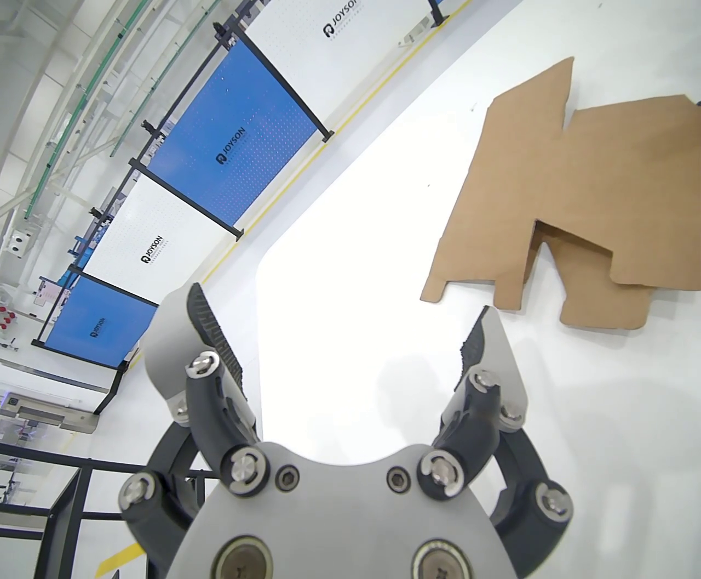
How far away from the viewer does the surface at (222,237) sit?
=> ~287.8 cm.
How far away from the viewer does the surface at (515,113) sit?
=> ~23.2 cm.
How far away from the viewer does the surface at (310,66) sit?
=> ~214.8 cm.
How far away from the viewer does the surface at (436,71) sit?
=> ~179.0 cm.
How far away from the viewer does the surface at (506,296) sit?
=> ~17.1 cm.
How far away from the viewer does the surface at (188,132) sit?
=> ~219.8 cm.
